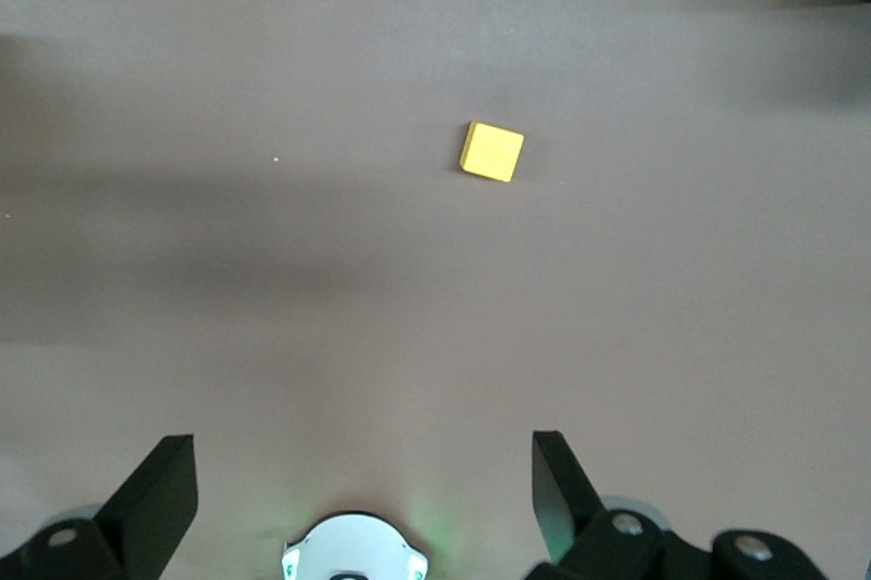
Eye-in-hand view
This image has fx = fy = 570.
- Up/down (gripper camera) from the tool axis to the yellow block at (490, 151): up
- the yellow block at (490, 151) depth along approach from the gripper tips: 422 millimetres
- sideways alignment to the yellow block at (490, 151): 103 millimetres right
